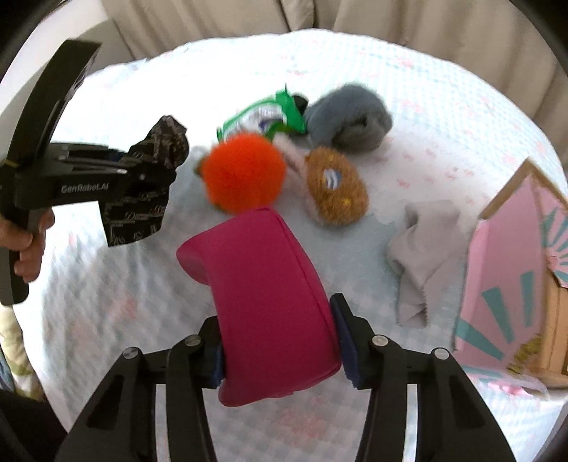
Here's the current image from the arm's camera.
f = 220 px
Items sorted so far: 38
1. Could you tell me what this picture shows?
A black two-jaw gripper is around a magenta item on a white speckled table, with a second black gripper at the left holding something dark and crinkled, several small colourful items beyond, and an open box at the right.
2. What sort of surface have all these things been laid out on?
A white, speckled tabletop
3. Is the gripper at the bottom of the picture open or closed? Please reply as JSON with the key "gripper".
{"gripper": "open"}
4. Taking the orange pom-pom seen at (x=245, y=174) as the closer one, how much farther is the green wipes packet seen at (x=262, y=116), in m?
About 0.029 metres.
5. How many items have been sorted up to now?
38 items
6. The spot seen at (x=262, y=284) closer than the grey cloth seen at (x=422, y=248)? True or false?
True.
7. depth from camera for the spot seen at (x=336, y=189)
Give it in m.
About 0.158 metres.
